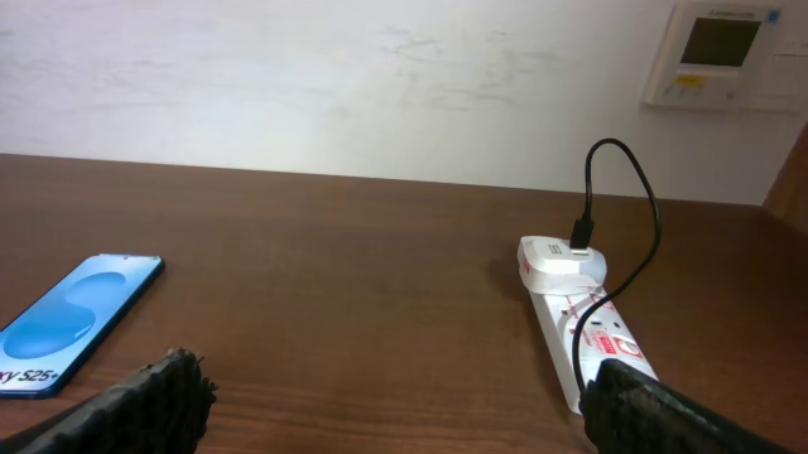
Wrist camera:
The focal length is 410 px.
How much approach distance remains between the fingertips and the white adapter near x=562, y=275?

22.8 centimetres

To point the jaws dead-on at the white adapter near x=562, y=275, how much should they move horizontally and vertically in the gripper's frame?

13.6 centimetres right / 11.2 centimetres down

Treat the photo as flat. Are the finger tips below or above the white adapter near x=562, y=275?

Below

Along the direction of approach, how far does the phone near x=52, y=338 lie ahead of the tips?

16.4 centimetres

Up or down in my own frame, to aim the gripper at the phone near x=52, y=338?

Down

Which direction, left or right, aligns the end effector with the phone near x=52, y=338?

Left

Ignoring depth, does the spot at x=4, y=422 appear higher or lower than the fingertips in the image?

Lower

